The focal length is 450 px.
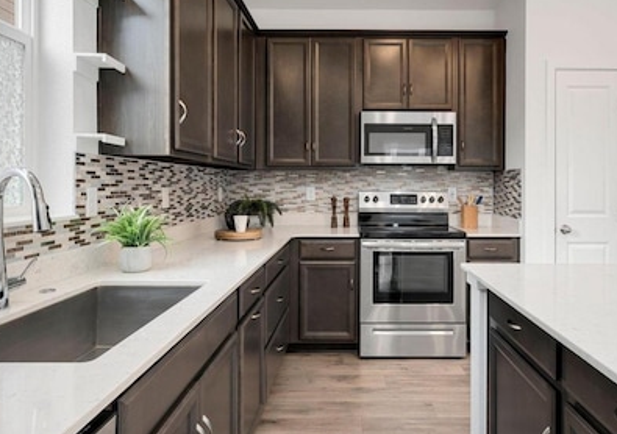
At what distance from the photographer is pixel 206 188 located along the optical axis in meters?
3.45

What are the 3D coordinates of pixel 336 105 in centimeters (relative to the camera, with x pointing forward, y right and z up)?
(347, 24, 88)

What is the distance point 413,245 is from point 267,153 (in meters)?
1.35

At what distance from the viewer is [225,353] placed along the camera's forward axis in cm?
158

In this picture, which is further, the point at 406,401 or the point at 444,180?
the point at 444,180

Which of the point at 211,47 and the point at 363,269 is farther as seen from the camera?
the point at 363,269

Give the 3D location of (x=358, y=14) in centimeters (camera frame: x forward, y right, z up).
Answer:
(368, 43, 170)

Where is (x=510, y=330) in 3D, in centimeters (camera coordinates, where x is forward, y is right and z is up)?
(139, 66, -37)

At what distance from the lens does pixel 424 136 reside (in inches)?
131

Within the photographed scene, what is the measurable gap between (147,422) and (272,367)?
1.52 metres

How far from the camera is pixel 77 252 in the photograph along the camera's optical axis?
182 cm

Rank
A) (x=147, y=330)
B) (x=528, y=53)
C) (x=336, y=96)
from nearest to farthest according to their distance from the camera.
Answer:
(x=147, y=330) < (x=528, y=53) < (x=336, y=96)

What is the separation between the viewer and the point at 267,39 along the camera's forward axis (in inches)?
137

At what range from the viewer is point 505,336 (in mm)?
1440

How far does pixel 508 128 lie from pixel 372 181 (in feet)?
3.80

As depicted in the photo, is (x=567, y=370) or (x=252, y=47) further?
(x=252, y=47)

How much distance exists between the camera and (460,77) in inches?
131

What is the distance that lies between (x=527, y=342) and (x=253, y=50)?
2915mm

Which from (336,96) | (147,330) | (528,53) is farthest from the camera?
(336,96)

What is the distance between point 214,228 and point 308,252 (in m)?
0.85

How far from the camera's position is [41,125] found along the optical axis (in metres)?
1.82

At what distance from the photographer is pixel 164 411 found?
3.60 feet

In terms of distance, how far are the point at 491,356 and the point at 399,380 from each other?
1279 millimetres
